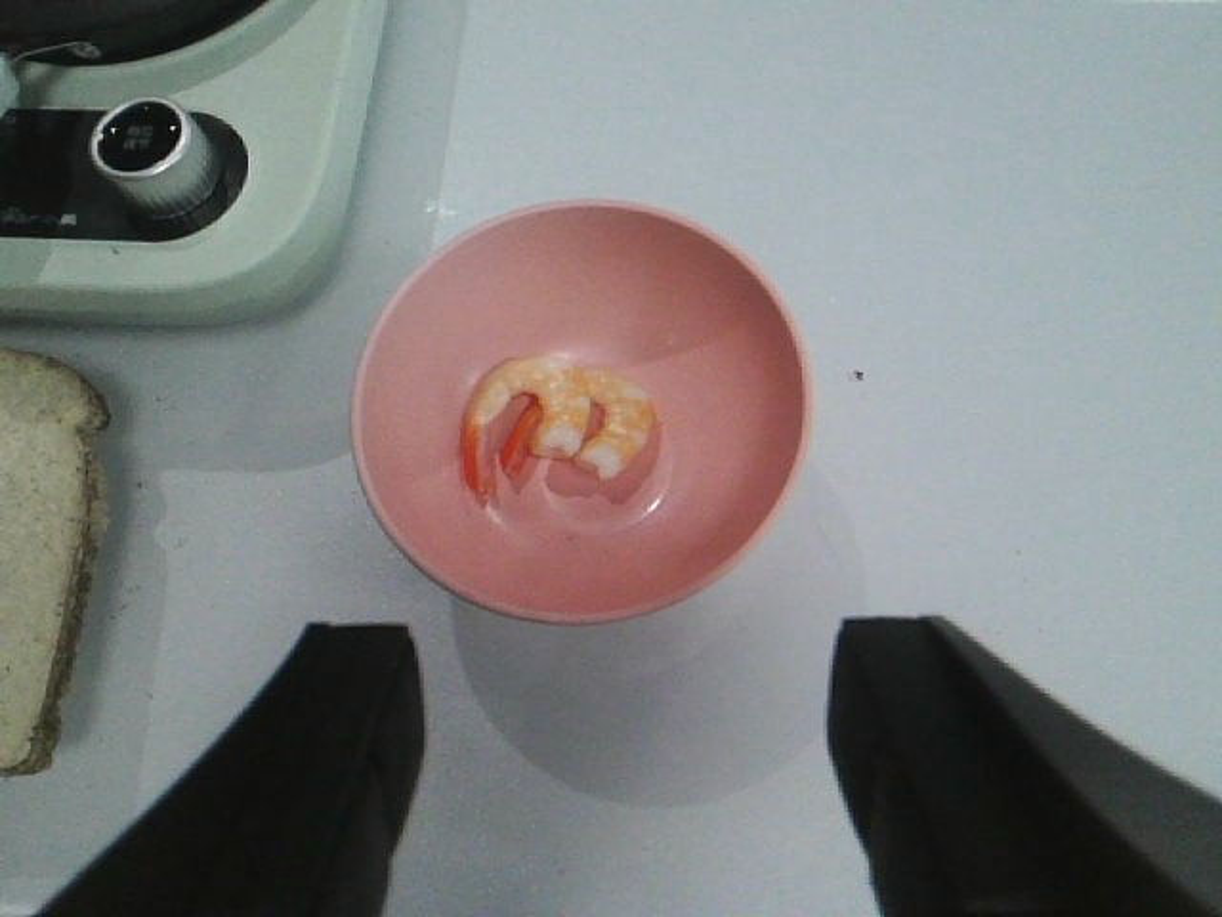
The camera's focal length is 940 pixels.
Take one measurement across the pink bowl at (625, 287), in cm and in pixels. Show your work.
Actual size ≈ 13.3 cm
Edge pixels: (354, 411), (810, 411)
Apparent size = 810 − 354 = 456 px
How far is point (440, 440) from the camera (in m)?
0.311
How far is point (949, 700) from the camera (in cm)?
9.5
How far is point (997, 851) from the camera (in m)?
0.078
